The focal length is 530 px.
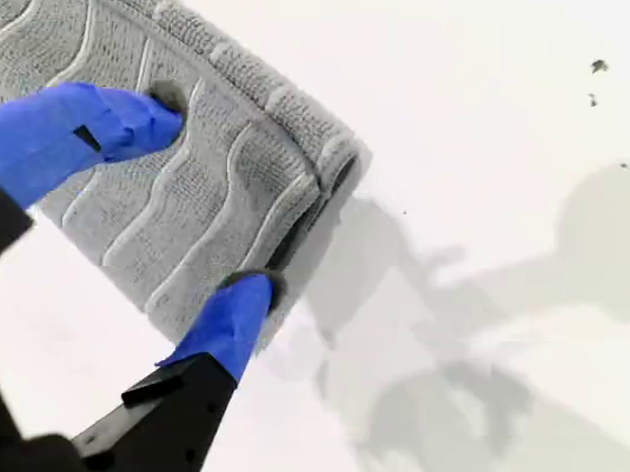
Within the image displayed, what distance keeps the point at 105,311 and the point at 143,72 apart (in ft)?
0.402

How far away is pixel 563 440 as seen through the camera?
0.615 ft

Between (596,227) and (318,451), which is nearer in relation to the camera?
(596,227)

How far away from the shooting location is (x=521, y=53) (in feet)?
0.508

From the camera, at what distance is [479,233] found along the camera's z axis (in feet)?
0.582

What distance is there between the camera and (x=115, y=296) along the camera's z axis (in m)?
0.249

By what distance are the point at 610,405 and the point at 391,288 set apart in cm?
8.0

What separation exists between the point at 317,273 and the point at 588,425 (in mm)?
106

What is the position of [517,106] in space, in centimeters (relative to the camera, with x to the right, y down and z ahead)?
(6.1, -3.9, 16.1)

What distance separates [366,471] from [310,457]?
0.088 feet

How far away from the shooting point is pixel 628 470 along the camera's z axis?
18.2 cm

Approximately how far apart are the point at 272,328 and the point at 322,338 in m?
0.022

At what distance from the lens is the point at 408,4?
0.161 m

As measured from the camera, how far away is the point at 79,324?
10.48 inches

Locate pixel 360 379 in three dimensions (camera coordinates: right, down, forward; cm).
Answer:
(1.8, 5.6, 21.0)

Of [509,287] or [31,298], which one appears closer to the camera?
[509,287]

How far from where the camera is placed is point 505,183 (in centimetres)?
17.0

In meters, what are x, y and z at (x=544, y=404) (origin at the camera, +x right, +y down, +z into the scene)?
(0.079, 0.058, 0.186)

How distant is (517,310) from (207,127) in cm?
12.3

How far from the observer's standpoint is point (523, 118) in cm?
16.1

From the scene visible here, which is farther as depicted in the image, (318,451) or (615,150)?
(318,451)
